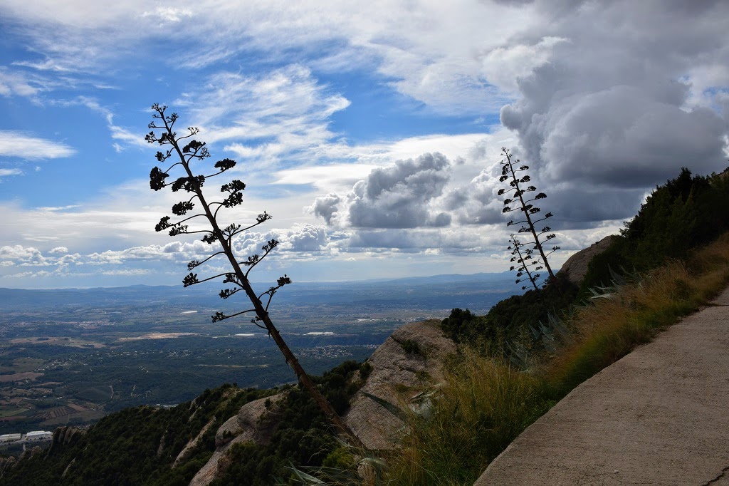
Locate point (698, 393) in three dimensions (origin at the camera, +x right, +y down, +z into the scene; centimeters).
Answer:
(353, 159, 476)

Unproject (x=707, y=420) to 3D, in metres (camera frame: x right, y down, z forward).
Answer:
(3.15, 1.62, 4.13)

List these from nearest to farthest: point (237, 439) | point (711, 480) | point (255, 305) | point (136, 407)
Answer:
point (711, 480) < point (255, 305) < point (237, 439) < point (136, 407)

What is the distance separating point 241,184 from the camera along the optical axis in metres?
9.22

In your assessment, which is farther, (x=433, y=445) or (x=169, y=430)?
(x=169, y=430)

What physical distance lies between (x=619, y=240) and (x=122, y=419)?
130 feet

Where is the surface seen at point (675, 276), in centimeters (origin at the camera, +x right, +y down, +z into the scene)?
(672, 73, 970)

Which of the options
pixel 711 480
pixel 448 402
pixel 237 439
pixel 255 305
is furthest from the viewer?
pixel 237 439

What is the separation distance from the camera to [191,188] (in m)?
9.20

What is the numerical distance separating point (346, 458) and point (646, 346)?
476 cm

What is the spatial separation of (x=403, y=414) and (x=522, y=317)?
60.4ft

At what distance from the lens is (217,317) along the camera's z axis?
331 inches

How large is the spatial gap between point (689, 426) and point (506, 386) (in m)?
1.71

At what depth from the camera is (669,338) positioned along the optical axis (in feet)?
22.4

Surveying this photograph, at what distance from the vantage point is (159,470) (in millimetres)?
25516

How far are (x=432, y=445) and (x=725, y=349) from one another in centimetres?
454

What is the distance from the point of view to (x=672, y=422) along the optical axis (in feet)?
13.5

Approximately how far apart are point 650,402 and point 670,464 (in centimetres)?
133

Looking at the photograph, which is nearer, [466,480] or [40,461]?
[466,480]

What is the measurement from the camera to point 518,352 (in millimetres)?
7180

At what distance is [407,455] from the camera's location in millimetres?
4242

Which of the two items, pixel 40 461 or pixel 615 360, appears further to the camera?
pixel 40 461

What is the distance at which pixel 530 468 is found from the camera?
12.0 feet
